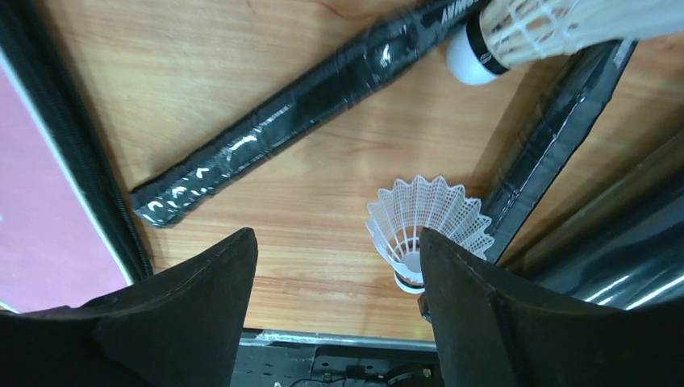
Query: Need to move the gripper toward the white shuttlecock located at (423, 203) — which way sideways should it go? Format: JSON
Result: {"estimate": "right"}
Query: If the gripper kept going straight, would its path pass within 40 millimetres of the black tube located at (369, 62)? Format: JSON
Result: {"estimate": false}
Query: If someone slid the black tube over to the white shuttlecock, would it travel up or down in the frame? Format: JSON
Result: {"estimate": "down"}
